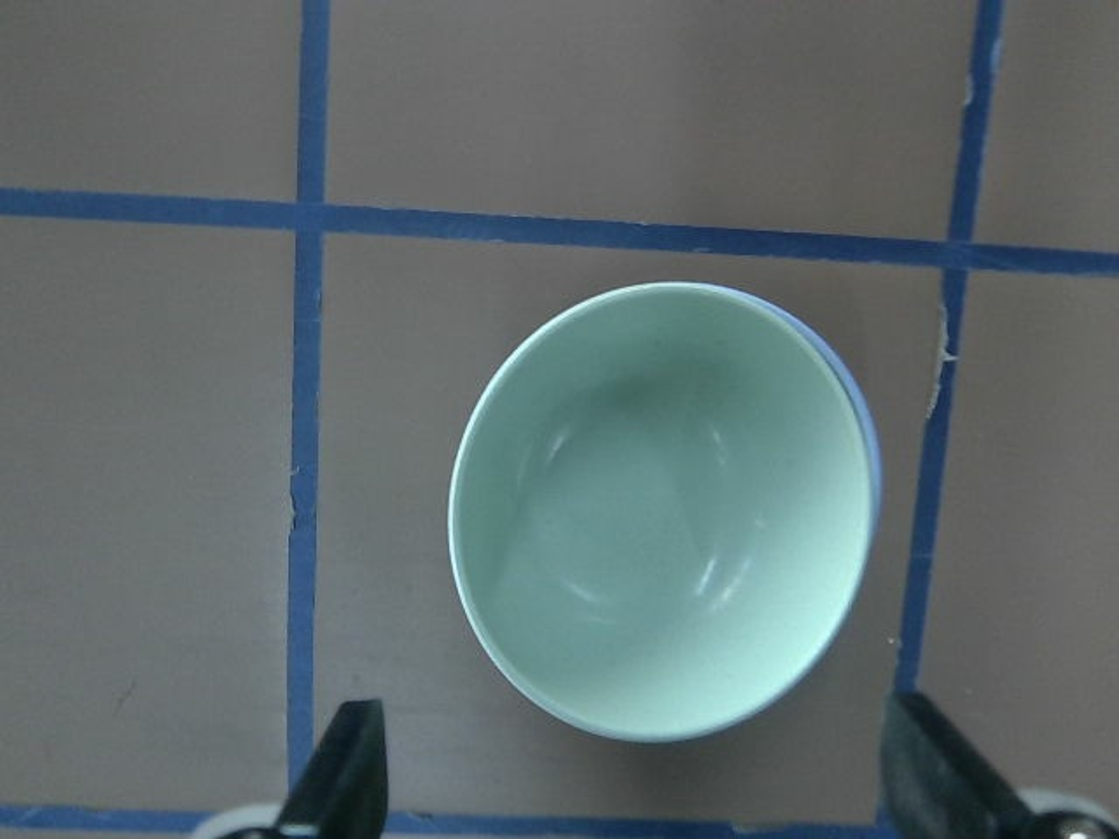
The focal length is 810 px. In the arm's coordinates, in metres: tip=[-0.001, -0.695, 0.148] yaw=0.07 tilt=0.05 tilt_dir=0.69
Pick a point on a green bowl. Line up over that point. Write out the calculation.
Green bowl: pixel (667, 481)
Spot straight below the gripper: (583, 543)
Error right in the picture ≈ 0.032 m
Error up in the picture ≈ 0.022 m
Picture right, in the arm's axes = (cos(yaw), sin(yaw)) = (cos(0.07), sin(0.07)) = (0.998, 0.070)
Picture up, in the arm's axes = (-sin(yaw), cos(yaw)) = (-0.070, 0.998)
Move = error right * picture right + error up * picture up = 0.032 * (0.998, 0.070) + 0.022 * (-0.070, 0.998) = (0.030, 0.024) m
Goal = tip + move = (-0.001, -0.695) + (0.030, 0.024) = (0.029, -0.671) m
Length of the move = sqrt(0.030^2 + 0.024^2) = 0.038 m
Lined up to begin with (within 0.02 m)? 0.038 >= 0.02, so no
